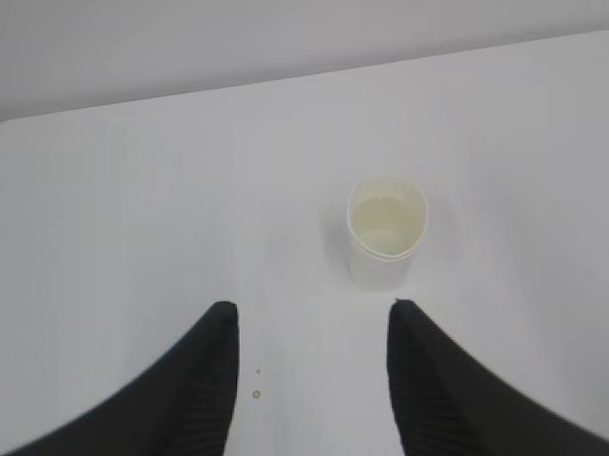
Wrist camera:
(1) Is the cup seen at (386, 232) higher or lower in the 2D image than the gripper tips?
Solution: Higher.
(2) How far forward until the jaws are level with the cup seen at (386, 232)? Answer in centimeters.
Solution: About 29 centimeters.
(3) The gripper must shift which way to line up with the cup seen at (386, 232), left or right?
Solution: Right.
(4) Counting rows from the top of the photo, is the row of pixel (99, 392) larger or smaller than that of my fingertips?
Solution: Larger.
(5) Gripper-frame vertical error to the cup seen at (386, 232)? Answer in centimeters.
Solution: Down by 10 centimeters.
